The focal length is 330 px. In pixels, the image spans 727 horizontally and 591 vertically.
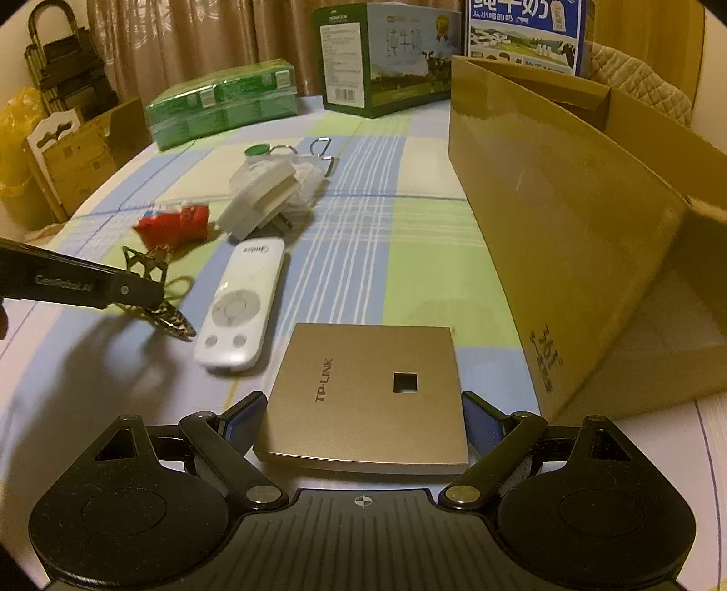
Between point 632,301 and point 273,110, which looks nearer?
point 632,301

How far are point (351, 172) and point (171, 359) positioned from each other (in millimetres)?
261

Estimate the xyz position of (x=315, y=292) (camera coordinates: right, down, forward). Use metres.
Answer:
(-0.032, -0.014, 0.224)

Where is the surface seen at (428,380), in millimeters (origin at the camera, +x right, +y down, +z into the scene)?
(27, 27, 138)

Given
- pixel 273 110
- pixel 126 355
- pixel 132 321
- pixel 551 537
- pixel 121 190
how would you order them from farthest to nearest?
pixel 273 110 > pixel 121 190 > pixel 132 321 > pixel 126 355 > pixel 551 537

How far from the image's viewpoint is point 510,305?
0.200 m

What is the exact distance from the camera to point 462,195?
0.306 m

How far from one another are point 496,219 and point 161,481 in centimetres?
23.2

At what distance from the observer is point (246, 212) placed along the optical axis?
23.6 cm

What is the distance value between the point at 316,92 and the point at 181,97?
1062 millimetres

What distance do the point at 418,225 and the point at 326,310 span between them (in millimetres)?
115

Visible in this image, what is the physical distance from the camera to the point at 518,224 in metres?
0.175

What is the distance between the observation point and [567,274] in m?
0.123

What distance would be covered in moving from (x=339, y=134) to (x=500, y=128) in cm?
31.6

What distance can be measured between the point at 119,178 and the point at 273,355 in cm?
50.0

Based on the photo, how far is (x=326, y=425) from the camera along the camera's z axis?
12.3 cm

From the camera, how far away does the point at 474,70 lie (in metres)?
0.204

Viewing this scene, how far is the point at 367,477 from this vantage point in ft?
0.410

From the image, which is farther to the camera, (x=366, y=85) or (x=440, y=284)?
(x=366, y=85)

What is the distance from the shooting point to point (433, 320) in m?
0.203

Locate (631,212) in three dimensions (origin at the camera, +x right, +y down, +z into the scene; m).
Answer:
(0.081, -0.031, 0.075)

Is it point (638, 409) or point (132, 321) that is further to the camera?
point (132, 321)

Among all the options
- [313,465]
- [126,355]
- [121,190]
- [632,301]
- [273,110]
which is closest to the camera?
[632,301]
